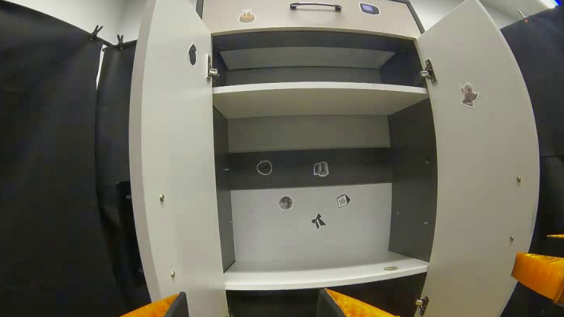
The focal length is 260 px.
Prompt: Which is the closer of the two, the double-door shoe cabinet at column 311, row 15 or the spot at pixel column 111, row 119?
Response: double-door shoe cabinet at column 311, row 15

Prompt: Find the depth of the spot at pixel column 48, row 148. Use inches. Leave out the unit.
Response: 22.9

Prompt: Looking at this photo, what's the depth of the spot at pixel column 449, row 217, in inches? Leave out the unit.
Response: 15.9

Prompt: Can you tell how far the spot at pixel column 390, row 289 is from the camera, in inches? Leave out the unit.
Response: 23.1

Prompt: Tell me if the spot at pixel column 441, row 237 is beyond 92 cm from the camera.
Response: No.

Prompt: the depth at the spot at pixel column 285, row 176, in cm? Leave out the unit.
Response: 69.1

